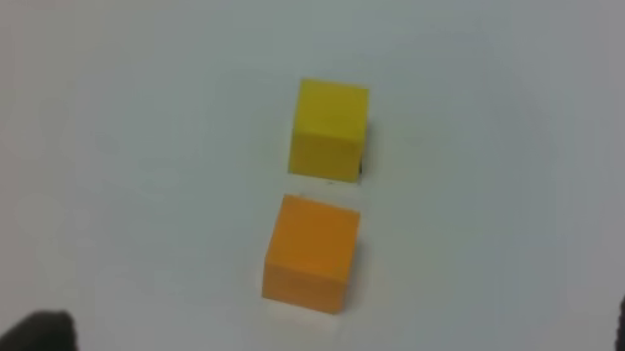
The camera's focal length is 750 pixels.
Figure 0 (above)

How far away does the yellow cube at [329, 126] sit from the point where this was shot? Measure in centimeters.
I'd say 41.1 cm.
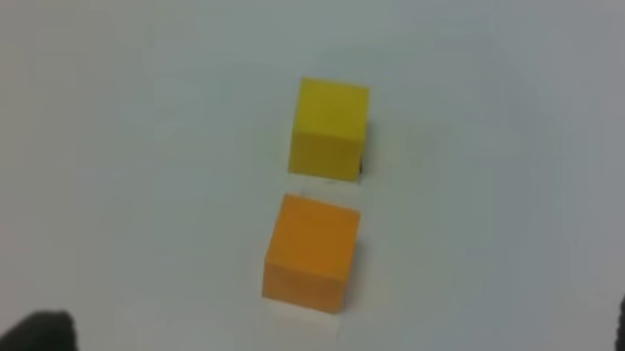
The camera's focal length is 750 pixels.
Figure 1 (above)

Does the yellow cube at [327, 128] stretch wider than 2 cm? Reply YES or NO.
YES.
